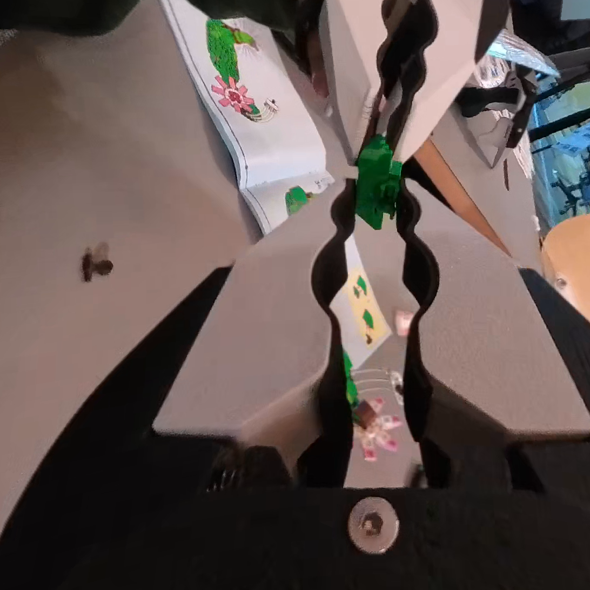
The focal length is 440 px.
Find the depth of the open instruction booklet at column 251, row 120. Use mm. Write numbers in words. Three hundred seventy-eight millimetres.
What's the z-distance of the spot at pixel column 180, row 290 from the camera? Use mm. Write numbers in words. Three hundred eighteen millimetres.
How far does the open instruction booklet at column 251, row 120 sit from the spot at pixel column 265, row 269? Use mm. Write numbers in words. Three hundred nineteen millimetres.
Quick check: how far is the spot at pixel column 207, row 375 from the spot at pixel column 156, row 17? Use mm. Write numbers in words. Three hundred fifty-nine millimetres.
Could you estimate how far the spot at pixel column 156, row 17 is from the camera? Use mm. Write numbers in words. Three hundred thirty-six millimetres.
what's the real distance the spot at pixel column 51, row 135 to the spot at pixel column 180, row 290
Use mm. Write numbers in words. One hundred twenty millimetres.
quick check: the spot at pixel column 207, row 375 or the spot at pixel column 527, row 57 closer to cam? The spot at pixel column 207, row 375.
